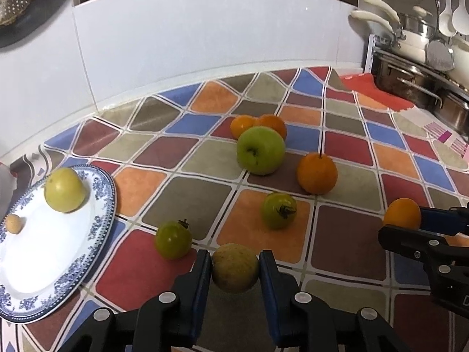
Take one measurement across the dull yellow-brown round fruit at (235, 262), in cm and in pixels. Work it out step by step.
Actual size: about 2.7 cm
Edge pixels: (235, 243), (235, 293)
Apparent size = 293 - 243 = 50 px
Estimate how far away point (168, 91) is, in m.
0.331
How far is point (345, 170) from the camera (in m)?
0.230
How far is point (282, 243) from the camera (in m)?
0.170
